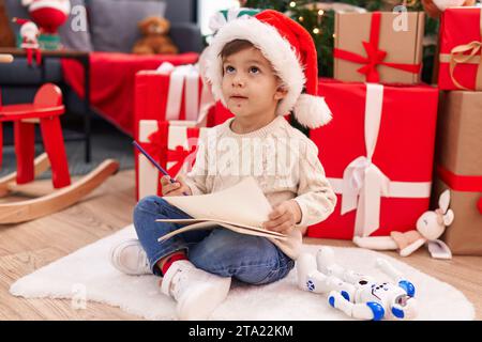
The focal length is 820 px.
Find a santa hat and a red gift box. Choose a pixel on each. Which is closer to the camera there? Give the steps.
Santa hat: at (282, 59), depth ~ 170.9 cm
Red gift box: at (376, 157), depth ~ 208.2 cm
Comparison: 170.9 < 208.2
Closer to the camera: santa hat
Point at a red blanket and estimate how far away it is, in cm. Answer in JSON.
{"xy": [117, 81], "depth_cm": 325.3}
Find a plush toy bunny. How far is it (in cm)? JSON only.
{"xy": [418, 235], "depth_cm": 205.3}
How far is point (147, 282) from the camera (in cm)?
177.9
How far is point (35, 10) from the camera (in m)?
3.06
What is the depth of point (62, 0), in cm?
312.5
